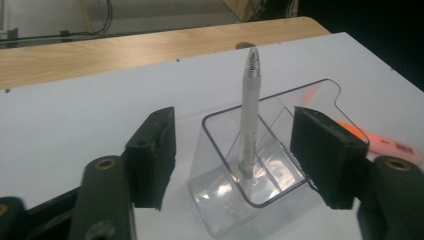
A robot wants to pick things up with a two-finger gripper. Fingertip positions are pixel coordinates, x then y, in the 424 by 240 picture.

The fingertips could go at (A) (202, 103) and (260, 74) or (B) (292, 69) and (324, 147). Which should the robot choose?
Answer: A

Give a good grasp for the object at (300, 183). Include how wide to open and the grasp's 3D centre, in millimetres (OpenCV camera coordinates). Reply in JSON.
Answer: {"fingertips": [[164, 157], [290, 135]], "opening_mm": 88, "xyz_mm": [14, 16, 140]}

